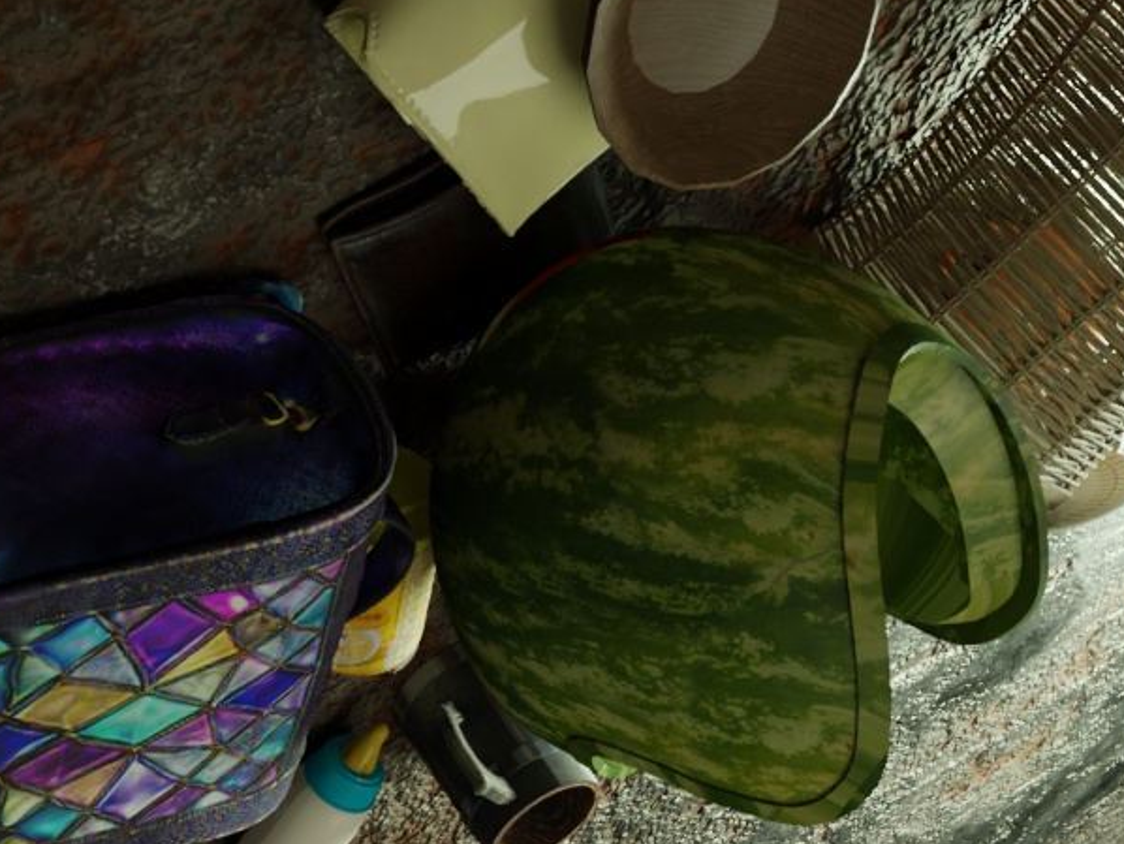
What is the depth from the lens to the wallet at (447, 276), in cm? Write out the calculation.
Edges: (348, 295), (601, 165)
Physical size across the view ≈ 12.1 cm
Size in the image = √((601 - 348)² + (295 - 165)²) = 284 px
Focal length ≈ 1720 px
Distance from the camera = focal length · physical size / size in the image = 1720 · 12.1 / 284 = 73.3 cm
